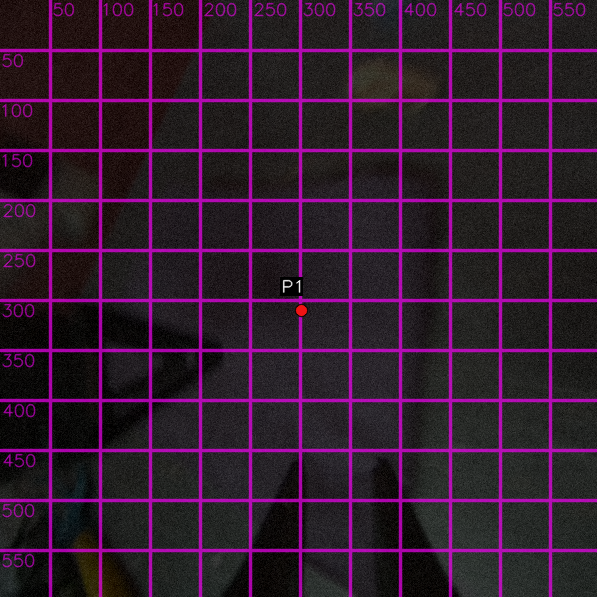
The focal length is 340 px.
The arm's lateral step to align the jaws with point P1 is 25 mm left.
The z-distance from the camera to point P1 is 289 mm.
